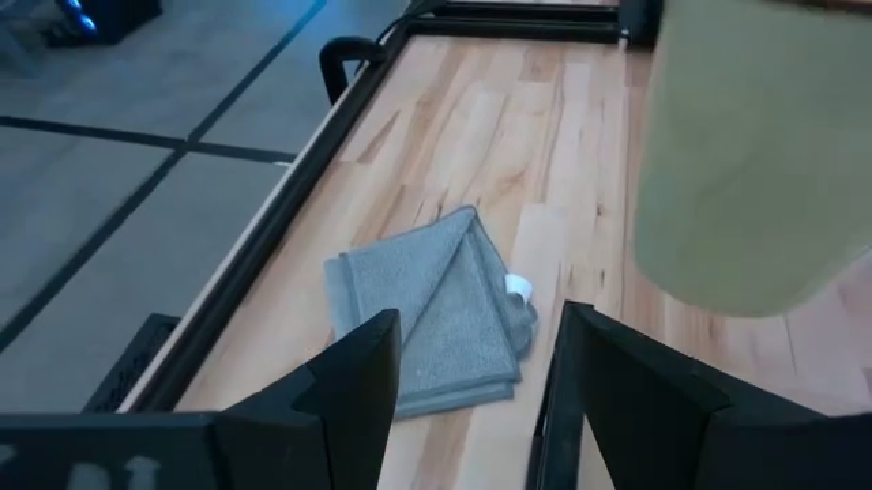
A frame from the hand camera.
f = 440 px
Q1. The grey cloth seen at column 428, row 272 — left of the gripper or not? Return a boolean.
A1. True

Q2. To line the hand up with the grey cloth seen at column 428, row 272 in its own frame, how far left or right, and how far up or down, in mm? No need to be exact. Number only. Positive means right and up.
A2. [-21, -93]

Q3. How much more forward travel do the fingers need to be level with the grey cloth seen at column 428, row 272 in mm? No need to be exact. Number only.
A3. 253

